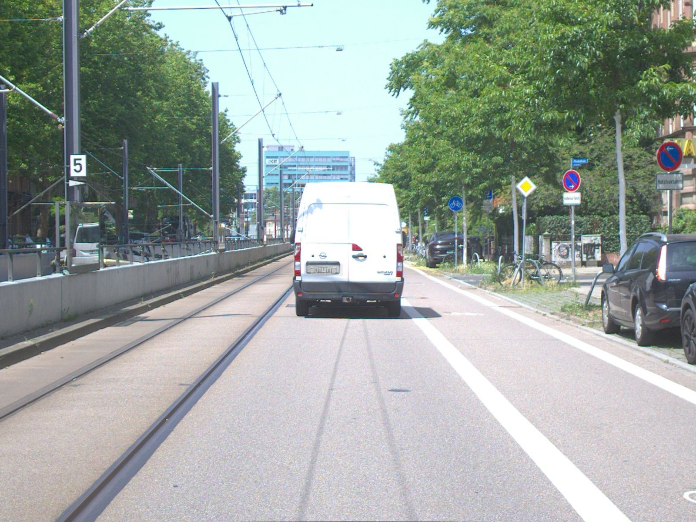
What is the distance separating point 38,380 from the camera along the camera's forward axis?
52.1 feet

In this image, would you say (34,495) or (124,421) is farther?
(124,421)

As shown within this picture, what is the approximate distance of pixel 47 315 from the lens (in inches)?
844

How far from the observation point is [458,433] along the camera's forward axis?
38.2 ft

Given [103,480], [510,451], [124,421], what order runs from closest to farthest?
[103,480]
[510,451]
[124,421]

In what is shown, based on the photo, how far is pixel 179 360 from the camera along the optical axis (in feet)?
59.6

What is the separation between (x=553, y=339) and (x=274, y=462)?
12.6 metres

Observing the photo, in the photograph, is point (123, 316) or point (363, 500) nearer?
point (363, 500)

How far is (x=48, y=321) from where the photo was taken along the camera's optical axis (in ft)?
71.2

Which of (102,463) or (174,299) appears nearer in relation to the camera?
(102,463)

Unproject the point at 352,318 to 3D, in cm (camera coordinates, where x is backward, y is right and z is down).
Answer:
(-2723, 8, 104)

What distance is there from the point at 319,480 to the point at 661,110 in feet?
57.5

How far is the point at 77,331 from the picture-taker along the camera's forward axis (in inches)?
853

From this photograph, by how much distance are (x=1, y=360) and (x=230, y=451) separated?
23.1 feet

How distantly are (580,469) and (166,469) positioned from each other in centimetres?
275

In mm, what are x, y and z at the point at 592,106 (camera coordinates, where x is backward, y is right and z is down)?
(-26246, 4305, -2704)

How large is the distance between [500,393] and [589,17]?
13031mm

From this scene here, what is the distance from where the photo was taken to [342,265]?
87.1ft

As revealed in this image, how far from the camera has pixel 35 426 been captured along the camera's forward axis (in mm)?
11963

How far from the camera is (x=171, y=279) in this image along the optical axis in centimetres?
3625

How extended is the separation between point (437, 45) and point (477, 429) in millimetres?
57379

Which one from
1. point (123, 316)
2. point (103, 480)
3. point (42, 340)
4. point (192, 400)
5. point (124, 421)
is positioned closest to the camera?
point (103, 480)

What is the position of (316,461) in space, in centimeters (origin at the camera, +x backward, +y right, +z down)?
(-1017, -21, 136)
